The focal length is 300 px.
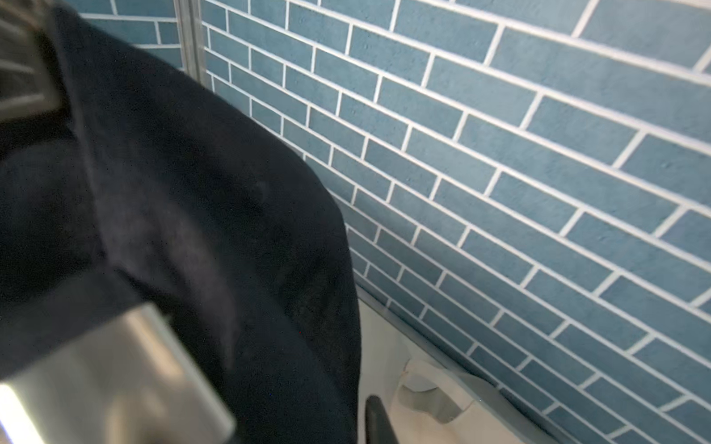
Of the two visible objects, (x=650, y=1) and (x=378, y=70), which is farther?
(x=378, y=70)

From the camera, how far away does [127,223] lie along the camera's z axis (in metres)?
0.061

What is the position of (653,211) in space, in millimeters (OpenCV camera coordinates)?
(288, -9, 302)

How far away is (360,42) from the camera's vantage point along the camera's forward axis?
41.6cm

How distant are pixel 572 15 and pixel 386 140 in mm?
227

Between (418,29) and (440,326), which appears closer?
(418,29)

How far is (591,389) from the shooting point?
0.396 metres

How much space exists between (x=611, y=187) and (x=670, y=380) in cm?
22.0

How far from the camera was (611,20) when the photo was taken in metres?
0.277

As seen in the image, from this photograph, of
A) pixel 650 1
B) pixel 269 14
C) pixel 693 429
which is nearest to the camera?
pixel 650 1

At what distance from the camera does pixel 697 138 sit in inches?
10.73

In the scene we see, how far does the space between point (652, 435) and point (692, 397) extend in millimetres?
75

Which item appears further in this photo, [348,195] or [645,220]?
[348,195]

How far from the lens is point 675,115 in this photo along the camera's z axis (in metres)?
0.274

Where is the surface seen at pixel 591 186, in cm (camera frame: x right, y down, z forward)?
(24.5, -3.4, 32.3)

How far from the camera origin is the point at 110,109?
6.4 centimetres

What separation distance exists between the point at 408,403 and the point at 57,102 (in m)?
0.377

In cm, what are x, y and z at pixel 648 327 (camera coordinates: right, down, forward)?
(32.1, 10.9, 33.6)

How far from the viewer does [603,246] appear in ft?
1.099

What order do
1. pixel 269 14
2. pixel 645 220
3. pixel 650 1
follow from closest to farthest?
pixel 650 1 → pixel 645 220 → pixel 269 14

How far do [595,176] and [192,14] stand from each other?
69.6 cm

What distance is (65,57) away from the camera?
63 millimetres
